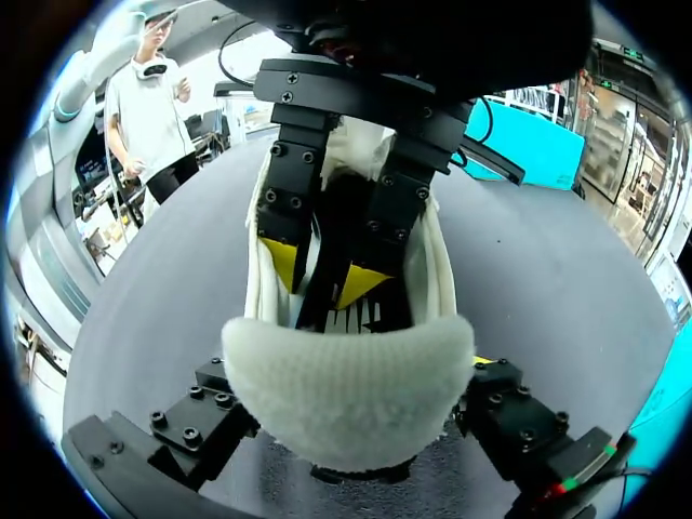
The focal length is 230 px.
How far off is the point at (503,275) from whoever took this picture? I'd estimate 7.0 in.
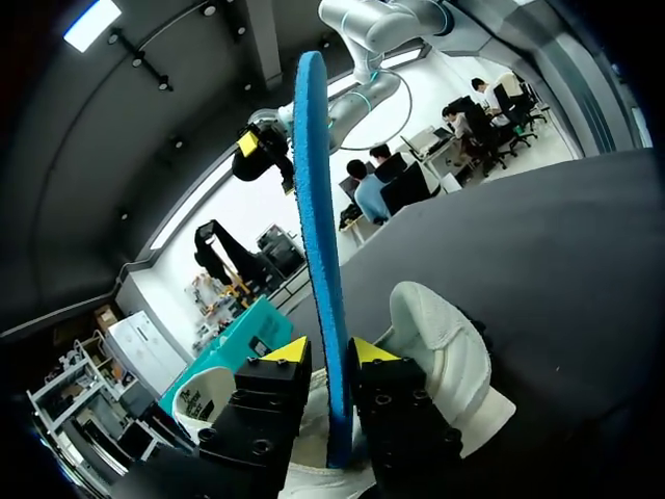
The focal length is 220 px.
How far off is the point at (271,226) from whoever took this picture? I'd estimate 110.3 in.
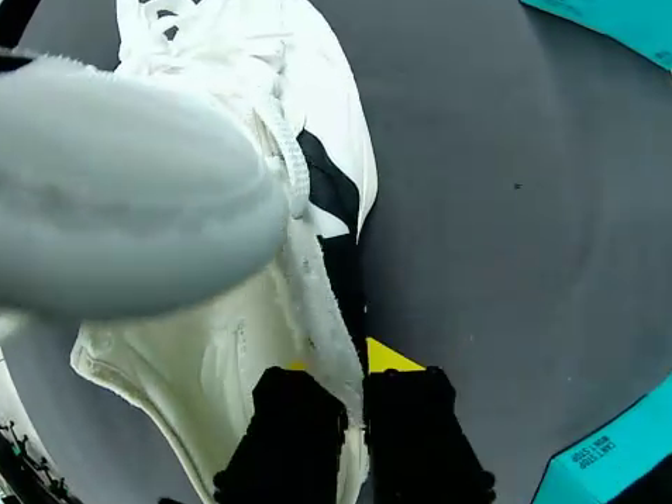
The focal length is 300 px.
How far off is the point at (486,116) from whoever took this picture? I'd estimate 6.1 in.
